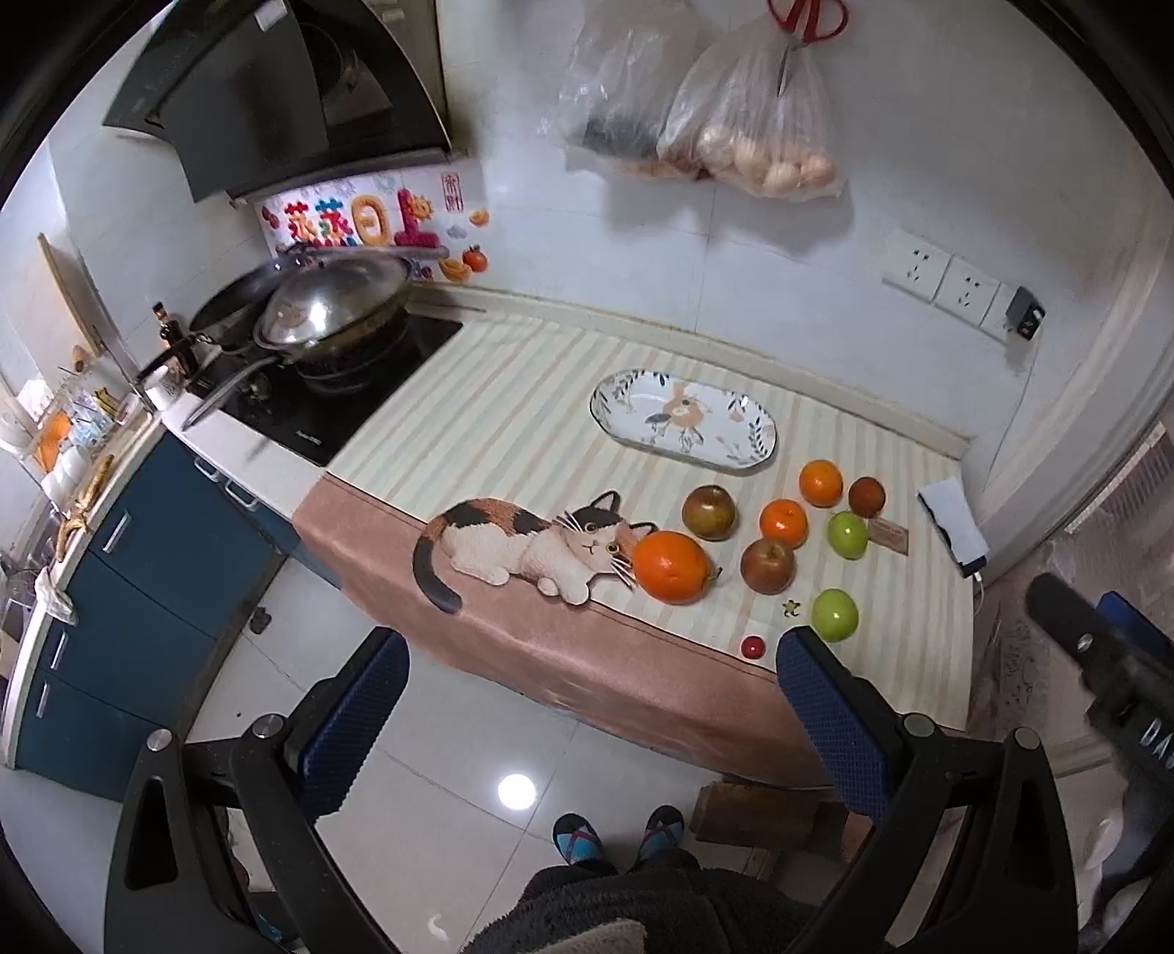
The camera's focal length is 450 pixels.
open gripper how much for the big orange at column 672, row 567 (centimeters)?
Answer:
Roughly 8.9 cm.
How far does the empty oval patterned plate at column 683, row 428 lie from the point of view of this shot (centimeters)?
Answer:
Roughly 62.3 cm.
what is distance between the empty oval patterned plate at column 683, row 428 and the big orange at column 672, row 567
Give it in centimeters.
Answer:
Roughly 25.5 cm.
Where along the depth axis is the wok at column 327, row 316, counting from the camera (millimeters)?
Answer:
Roughly 574 mm.
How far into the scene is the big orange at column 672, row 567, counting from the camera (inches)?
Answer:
Roughly 17.3 in.
